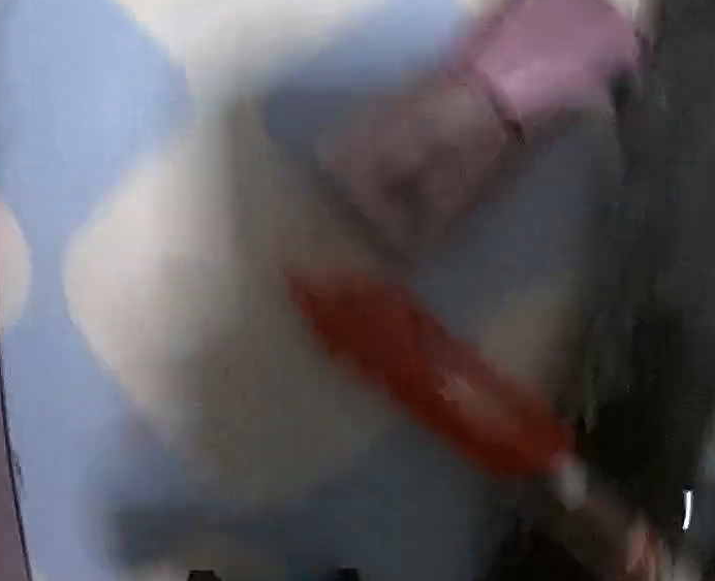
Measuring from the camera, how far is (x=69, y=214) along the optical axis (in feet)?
0.421

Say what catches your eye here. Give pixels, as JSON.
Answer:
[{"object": "red pen", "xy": [449, 381]}, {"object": "purple clip", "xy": [492, 113]}]

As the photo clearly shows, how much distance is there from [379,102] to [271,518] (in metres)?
0.083

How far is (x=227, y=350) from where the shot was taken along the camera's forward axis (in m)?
0.121

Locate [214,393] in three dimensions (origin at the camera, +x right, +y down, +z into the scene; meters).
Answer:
(-0.028, 0.020, 0.121)

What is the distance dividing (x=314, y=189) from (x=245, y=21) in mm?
41

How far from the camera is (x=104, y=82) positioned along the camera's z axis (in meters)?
0.128

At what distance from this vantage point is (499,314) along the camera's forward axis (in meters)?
0.112

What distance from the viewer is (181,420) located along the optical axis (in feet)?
0.399

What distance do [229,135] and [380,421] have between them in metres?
0.063

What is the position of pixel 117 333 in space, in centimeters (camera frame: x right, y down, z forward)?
(-5.0, 0.8, 12.5)

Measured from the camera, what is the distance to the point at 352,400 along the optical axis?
116 mm

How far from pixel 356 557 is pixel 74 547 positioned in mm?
65

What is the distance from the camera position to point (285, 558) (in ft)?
0.382

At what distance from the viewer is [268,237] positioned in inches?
4.73
